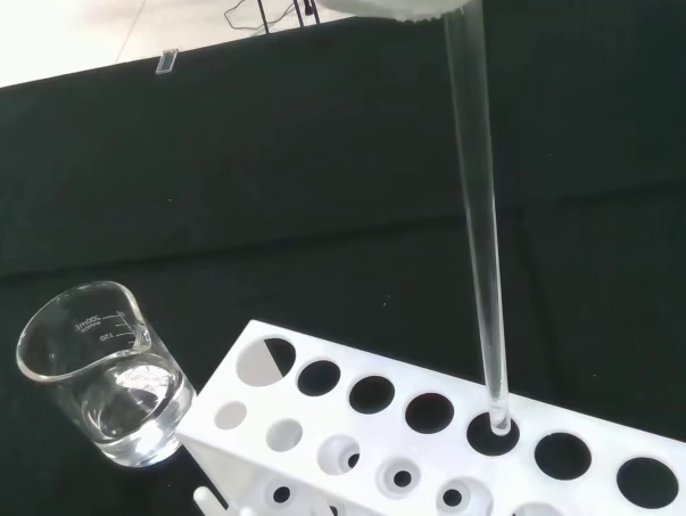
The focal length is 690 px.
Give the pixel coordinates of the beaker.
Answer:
[106, 371]

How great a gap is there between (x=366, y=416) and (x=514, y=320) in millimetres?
166

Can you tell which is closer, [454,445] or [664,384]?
[454,445]

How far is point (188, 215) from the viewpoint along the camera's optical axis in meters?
0.59

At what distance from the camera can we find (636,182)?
500mm

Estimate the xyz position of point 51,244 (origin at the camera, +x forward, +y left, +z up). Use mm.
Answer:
(604, 250, 12)

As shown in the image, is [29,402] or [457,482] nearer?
[457,482]

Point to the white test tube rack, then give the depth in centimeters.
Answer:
(356, 444), 30.6 centimeters

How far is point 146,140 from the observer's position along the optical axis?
0.69 m

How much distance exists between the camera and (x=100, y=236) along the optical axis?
1.956 feet

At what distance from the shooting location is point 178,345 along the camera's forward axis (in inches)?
19.24

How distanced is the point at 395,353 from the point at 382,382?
4.47 inches

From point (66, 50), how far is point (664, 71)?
2.75m

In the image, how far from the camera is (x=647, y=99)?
1.843 ft

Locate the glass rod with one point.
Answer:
(481,263)

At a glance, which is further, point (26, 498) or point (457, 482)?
point (26, 498)

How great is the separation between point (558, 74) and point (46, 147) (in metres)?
0.51

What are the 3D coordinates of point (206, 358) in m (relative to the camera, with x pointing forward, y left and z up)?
(0.475, 0.093, -0.068)

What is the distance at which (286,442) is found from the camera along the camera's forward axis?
0.32 metres

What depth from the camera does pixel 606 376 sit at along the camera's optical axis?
0.40 m
